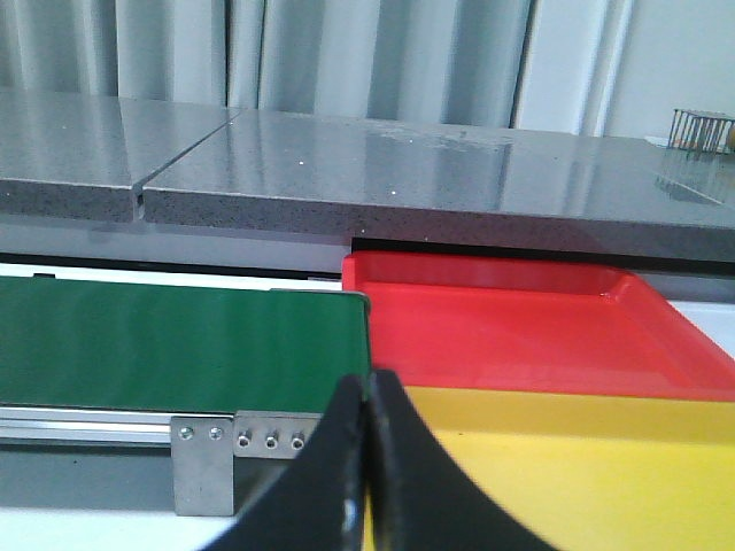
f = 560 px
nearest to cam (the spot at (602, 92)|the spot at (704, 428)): the spot at (704, 428)
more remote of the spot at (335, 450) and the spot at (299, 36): the spot at (299, 36)
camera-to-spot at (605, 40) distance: 1.126 meters
